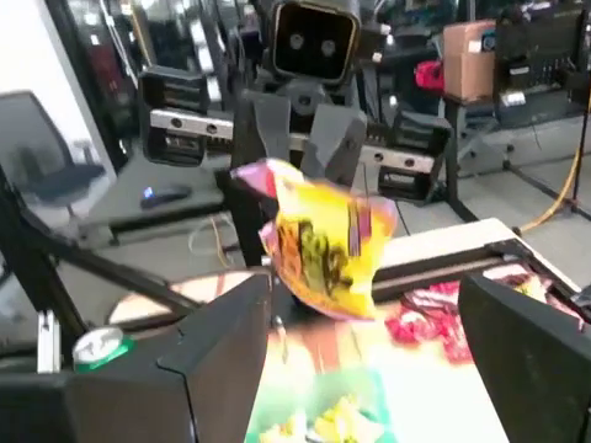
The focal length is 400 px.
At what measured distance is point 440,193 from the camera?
2.769m

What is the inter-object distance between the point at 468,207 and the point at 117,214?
222.9cm

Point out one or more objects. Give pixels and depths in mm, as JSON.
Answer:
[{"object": "held packet", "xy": [320, 252], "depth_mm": 137}]

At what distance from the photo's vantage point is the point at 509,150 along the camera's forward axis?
3.243m

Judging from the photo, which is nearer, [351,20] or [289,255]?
[289,255]

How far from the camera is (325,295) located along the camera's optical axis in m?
0.139

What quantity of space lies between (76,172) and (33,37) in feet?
3.265

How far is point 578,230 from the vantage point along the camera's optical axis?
2118 millimetres

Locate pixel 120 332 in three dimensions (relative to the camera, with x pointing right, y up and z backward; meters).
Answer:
(-0.210, -0.134, -0.500)

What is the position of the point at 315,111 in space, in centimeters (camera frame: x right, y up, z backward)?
(1.2, 6.1, -22.2)

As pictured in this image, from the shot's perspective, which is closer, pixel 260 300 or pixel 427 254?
pixel 260 300

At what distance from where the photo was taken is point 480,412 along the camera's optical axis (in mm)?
434

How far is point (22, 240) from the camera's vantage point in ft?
1.796

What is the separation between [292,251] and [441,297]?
0.507 m

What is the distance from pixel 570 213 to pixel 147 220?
7.893 ft

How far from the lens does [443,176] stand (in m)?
2.712

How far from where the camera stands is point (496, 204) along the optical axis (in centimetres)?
255.0

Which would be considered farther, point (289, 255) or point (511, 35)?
point (511, 35)
